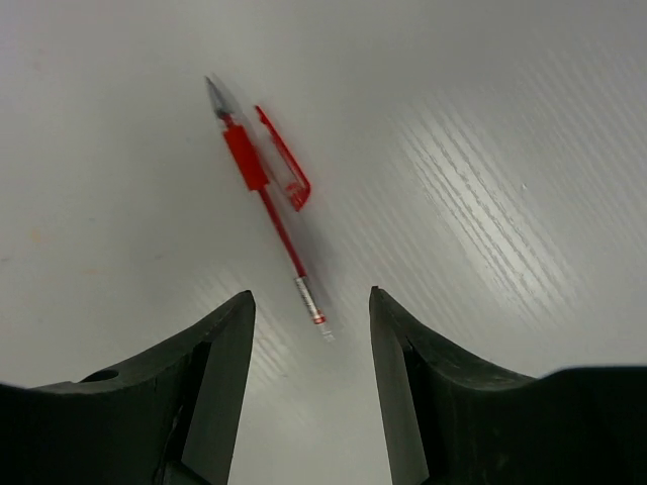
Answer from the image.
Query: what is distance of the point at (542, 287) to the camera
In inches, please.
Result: Estimated at 8 in.
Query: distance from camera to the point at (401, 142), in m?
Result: 0.18 m from the camera.
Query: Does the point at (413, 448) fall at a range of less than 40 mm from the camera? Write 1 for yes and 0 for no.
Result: 0
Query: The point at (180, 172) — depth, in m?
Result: About 0.19 m.
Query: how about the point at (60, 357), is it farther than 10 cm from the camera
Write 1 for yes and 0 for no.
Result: 1
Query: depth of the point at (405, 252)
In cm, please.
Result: It's roughly 19 cm from the lens.
